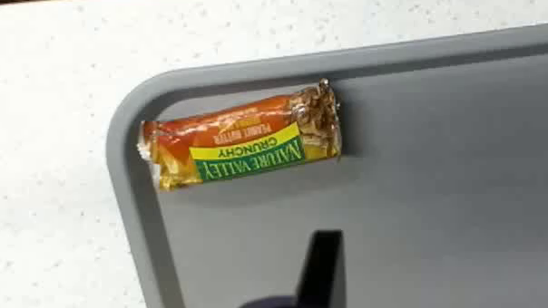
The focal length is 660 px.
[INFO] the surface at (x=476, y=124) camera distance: 16.1 in
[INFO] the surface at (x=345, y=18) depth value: 16.0 in
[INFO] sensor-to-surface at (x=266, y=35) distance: 16.4 in
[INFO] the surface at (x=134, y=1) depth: 16.7 in
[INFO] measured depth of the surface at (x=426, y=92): 16.1 in
